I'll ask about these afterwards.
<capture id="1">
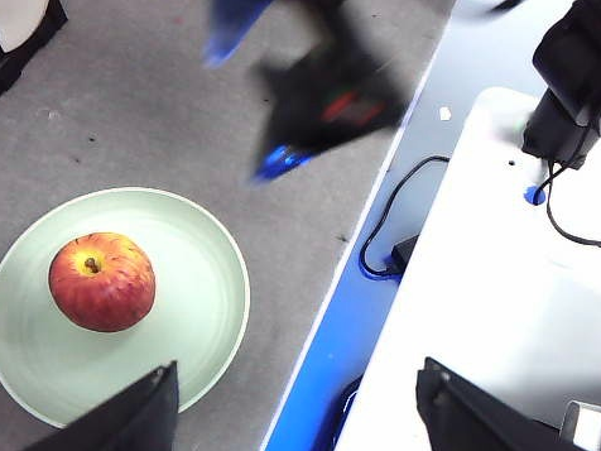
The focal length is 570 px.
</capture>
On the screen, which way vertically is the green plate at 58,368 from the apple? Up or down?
down
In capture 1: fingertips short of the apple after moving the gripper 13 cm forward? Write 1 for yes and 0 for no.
1
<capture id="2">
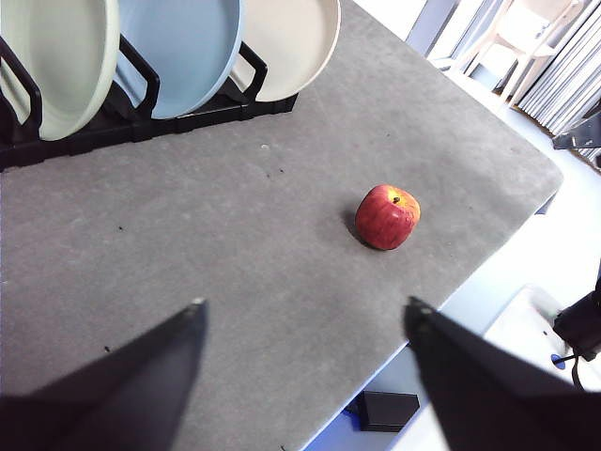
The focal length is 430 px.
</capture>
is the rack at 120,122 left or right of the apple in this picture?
left
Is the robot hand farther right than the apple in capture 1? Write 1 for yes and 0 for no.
1
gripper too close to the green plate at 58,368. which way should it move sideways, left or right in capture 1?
right
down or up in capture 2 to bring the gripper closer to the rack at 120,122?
up
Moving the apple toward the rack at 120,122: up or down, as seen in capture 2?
up
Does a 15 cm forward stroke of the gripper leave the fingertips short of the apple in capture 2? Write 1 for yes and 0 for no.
1
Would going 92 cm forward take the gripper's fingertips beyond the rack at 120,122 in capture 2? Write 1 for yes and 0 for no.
1
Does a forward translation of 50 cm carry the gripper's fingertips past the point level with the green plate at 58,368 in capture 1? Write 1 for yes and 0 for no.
1
